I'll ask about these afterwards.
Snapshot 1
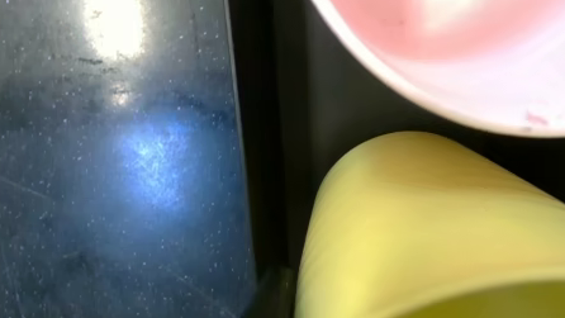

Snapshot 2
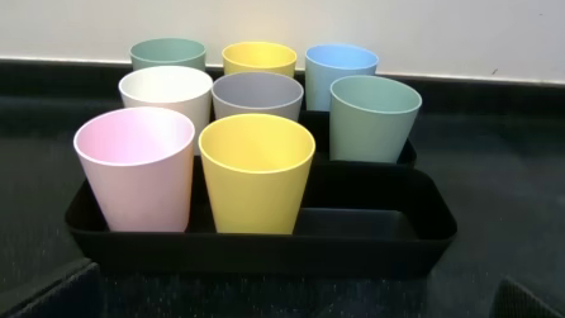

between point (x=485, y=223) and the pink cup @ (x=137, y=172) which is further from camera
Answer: point (x=485, y=223)
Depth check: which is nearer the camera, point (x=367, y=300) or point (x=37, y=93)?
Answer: point (x=367, y=300)
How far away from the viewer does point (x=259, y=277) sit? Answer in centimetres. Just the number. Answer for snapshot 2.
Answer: 28.0
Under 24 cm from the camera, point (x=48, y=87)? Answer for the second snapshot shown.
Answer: no
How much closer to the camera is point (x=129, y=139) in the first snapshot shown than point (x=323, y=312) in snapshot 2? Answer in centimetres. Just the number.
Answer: 11.5
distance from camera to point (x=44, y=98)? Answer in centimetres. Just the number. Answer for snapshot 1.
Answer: 13.8
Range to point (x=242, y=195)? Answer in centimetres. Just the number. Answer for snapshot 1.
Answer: 14.8
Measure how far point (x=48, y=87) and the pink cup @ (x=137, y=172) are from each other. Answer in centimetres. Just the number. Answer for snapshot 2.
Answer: 32.2
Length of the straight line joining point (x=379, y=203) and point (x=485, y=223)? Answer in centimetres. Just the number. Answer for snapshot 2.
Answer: 9.0
